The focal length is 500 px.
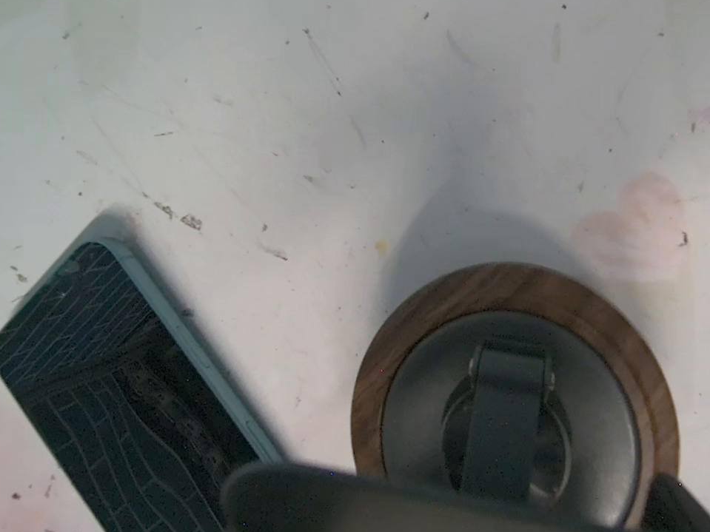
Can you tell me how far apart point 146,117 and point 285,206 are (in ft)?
0.222

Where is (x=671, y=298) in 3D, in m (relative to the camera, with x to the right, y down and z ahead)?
(0.103, 0.010, 0.146)

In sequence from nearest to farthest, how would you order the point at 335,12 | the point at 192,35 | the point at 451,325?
the point at 451,325 → the point at 335,12 → the point at 192,35

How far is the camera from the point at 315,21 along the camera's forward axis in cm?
18.4

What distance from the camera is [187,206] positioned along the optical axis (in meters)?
0.210

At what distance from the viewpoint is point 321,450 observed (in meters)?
0.196

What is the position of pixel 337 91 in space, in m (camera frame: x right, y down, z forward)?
(-0.005, -0.060, 0.183)

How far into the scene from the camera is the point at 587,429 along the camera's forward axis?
0.424ft

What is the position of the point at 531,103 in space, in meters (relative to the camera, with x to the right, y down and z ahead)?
(0.060, -0.051, 0.158)

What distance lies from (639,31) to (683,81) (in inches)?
0.83

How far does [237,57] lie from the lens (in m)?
0.197

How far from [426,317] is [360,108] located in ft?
0.254

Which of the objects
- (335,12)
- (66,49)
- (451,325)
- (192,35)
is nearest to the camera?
(451,325)

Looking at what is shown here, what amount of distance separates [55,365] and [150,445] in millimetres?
48

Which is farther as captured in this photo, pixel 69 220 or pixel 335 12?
pixel 69 220

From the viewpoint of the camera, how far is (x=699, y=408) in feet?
0.480

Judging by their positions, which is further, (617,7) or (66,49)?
(66,49)

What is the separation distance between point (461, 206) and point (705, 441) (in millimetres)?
107

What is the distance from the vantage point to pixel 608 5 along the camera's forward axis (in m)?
0.145

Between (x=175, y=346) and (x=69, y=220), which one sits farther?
(x=69, y=220)

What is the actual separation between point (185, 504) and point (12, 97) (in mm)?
169

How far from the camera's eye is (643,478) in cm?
12.6

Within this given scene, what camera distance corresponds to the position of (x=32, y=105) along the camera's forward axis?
23.3 cm
